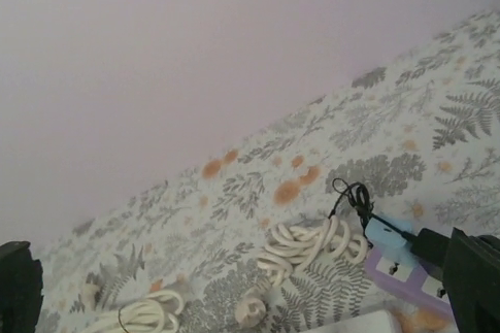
Query: How far is the purple power strip from me, looking through this camera?
a) 10 inches
b) 16 inches
Result: b)
Query: How far left or right should I steer the arm to line up with the purple power strip?
a) left: 6 inches
b) right: 6 inches
Result: b)
Query: How far do you have to raise or lower the gripper, in its own frame, to point straight at the purple power strip?
a) up: 10 inches
b) down: 10 inches
Result: b)
